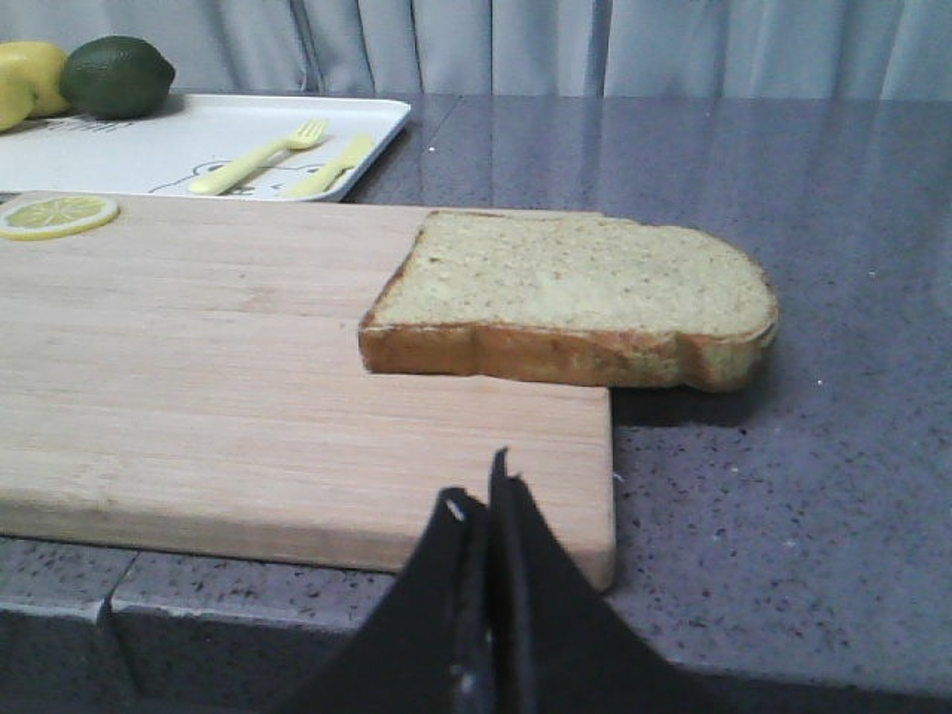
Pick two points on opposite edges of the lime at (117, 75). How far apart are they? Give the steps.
Physical size ≈ 6.5 cm
Edges: (117, 36), (117, 118)
Size in the image = 118 - 36 = 82 px
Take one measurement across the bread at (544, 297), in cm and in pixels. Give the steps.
Physical size ≈ 14.0 cm
Edges: (383, 290), (777, 308)
Size in the image = √((777 - 383)² + (308 - 290)²) = 394 px
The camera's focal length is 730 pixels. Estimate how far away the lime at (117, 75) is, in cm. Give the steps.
Depth = focal length · physical size / size in the image = 730 · 6.5 / 82 = 57.9 cm
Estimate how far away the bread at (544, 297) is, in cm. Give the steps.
Depth = focal length · physical size / size in the image = 730 · 14.0 / 394 = 25.9 cm
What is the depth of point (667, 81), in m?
0.704
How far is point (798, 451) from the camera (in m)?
0.240
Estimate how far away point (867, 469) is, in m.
0.232
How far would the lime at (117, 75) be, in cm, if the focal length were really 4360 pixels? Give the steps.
Depth = focal length · physical size / size in the image = 4360 · 6.5 / 82 = 345.6 cm
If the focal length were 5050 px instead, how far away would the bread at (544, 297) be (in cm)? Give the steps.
Depth = focal length · physical size / size in the image = 5050 · 14.0 / 394 = 179.4 cm
